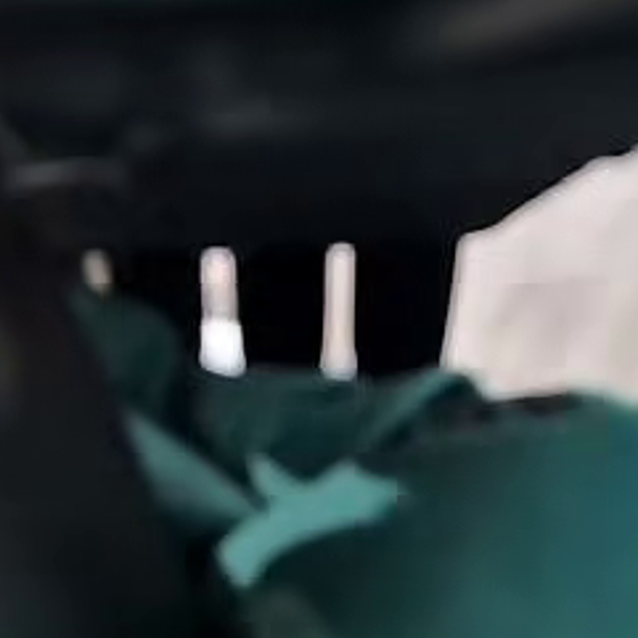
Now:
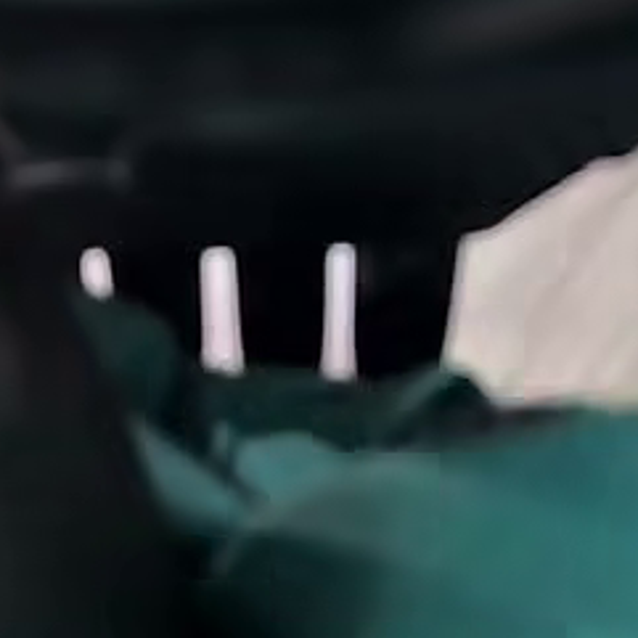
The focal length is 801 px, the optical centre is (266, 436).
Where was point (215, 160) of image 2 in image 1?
on the gripper
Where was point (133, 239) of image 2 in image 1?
on the gripper
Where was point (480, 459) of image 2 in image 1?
on the gripper
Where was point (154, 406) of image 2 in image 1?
on the gripper
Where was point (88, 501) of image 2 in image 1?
on the gripper
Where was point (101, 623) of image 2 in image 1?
on the gripper
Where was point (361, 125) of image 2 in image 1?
on the gripper
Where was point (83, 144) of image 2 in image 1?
on the gripper
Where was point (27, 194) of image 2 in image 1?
on the gripper
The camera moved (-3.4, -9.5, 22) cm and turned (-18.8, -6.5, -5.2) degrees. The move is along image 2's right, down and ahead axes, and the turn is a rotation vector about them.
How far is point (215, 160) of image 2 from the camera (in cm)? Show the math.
Same point in image 1: it moves with the camera, so can't triangulate
Estimated depth ≈ 6.3 cm
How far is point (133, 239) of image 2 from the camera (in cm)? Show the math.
Same point in image 1: it moves with the camera, so can't triangulate
Estimated depth ≈ 7.5 cm
